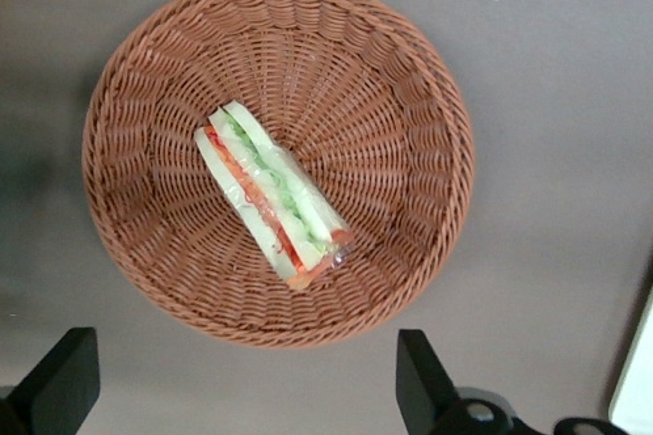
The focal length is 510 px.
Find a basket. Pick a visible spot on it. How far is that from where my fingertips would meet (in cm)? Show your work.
Where the fingertips would meet: at (251, 336), depth ~ 16.3 cm
Basket: at (392, 75), depth ~ 38.6 cm
Forward = object depth - fingertip depth = 38.6 - 16.3 = 22.3 cm
Right of the fingertips ~ 9.0 cm
Down from the fingertips ~ -12.7 cm
Distance = sqrt(forward**2 + right**2 + down**2) = sqrt(22.3**2 + 9.0**2 + (-12.7)**2) = 27.2 cm
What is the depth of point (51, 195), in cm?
45.1
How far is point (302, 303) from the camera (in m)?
0.438
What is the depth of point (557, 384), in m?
0.486
